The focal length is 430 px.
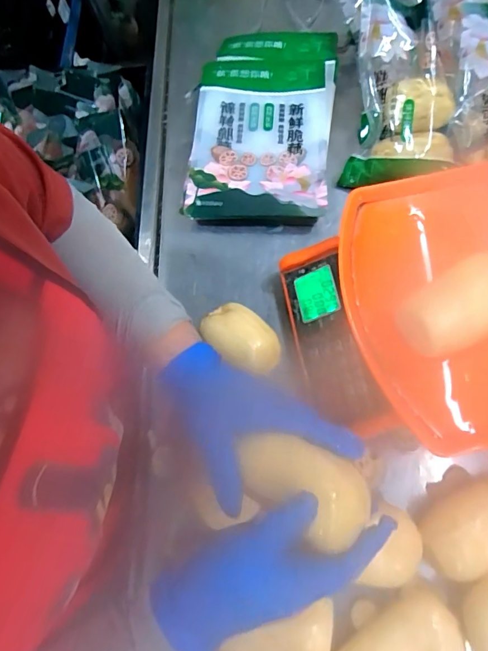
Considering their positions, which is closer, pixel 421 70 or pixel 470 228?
pixel 470 228

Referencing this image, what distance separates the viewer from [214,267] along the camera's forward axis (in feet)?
1.932

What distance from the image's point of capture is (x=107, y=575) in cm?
32.3

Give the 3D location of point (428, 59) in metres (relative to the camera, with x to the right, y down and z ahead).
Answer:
(0.243, -0.350, 0.500)

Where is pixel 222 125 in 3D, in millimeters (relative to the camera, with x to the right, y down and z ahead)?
(-32, -311, 622)

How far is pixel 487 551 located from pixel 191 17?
0.969m

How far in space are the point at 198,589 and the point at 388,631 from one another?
23.4 centimetres

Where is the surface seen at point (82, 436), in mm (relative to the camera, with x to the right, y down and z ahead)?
(-101, 67, 292)

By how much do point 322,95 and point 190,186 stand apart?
262 millimetres

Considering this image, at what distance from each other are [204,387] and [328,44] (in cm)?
60.3

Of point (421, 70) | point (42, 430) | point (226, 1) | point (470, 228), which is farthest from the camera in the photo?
point (226, 1)

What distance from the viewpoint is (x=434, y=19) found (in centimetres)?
50.7

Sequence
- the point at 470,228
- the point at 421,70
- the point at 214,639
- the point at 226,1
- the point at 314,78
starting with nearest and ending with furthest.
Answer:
the point at 214,639 → the point at 470,228 → the point at 421,70 → the point at 314,78 → the point at 226,1

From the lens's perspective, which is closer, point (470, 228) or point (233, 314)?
point (470, 228)

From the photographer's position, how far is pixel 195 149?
60.4 cm

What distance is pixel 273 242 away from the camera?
0.595m

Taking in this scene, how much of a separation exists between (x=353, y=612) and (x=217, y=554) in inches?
9.40

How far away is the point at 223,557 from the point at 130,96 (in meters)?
0.678

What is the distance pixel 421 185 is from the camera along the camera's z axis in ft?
1.497

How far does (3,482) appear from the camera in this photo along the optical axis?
0.236 meters

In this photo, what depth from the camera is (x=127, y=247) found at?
0.403 metres

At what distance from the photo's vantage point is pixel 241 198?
23.29 inches
